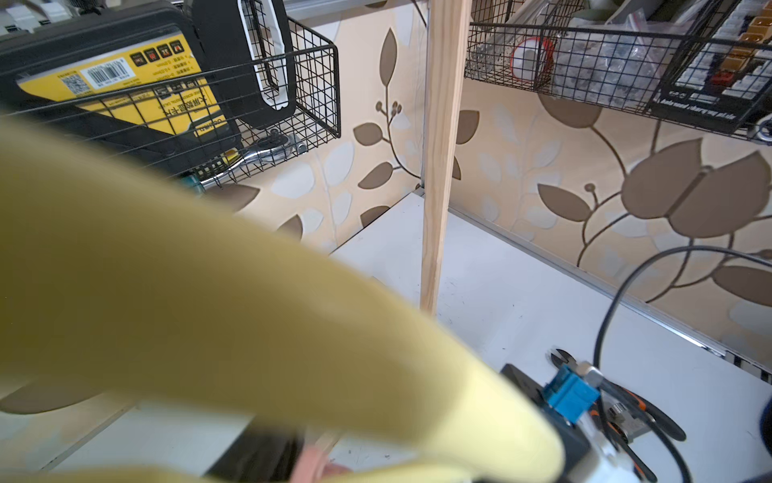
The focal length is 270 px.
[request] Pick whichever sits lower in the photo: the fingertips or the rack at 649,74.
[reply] the fingertips
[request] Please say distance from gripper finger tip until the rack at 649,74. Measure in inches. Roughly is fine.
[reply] 15in
